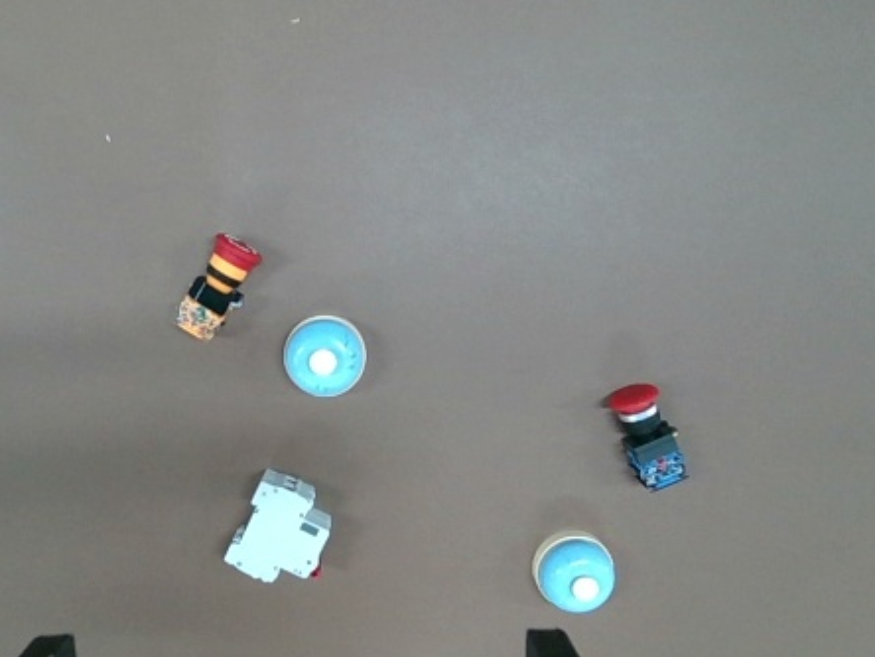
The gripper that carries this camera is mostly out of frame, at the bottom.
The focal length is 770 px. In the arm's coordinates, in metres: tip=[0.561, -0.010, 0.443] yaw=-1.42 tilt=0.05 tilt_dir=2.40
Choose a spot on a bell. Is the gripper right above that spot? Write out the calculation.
Bell: at (322, 354)
Spot straight below the gripper: (353, 365)
Error right in the image ≈ -0.023 m
Error up in the image ≈ 0.010 m
Image right, in the arm's axes = (cos(yaw), sin(yaw)) = (cos(-1.42), sin(-1.42)) = (0.150, -0.989)
Image up, in the arm's axes = (-sin(yaw), cos(yaw)) = (0.989, 0.150)
Move = error right · image right + error up · image up = -0.023 · (0.150, -0.989) + 0.010 · (0.989, 0.150) = (0.006, 0.024) m
Goal = tip + move = (0.561, -0.010) + (0.006, 0.024) = (0.567, 0.014) m
Distance to move = √(0.006² + 0.024²) = 0.025 m
Lined up (within 0.02 m)? 0.025 ≥ 0.02, so no
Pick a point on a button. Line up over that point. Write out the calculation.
Button: at (215, 285)
Spot straight below the gripper: (353, 365)
Error right in the image ≈ -0.103 m
Error up in the image ≈ 0.061 m
Image right, in the arm's axes = (cos(yaw), sin(yaw)) = (cos(-1.42), sin(-1.42)) = (0.150, -0.989)
Image up, in the arm's axes = (-sin(yaw), cos(yaw)) = (0.989, 0.150)
Move = error right · image right + error up · image up = -0.103 · (0.150, -0.989) + 0.061 · (0.989, 0.150) = (0.045, 0.111) m
Goal = tip + move = (0.561, -0.010) + (0.045, 0.111) = (0.606, 0.101) m
Distance to move = √(0.045² + 0.111²) = 0.120 m
Lined up already (within 0.02 m)? 0.120 ≥ 0.02, so no
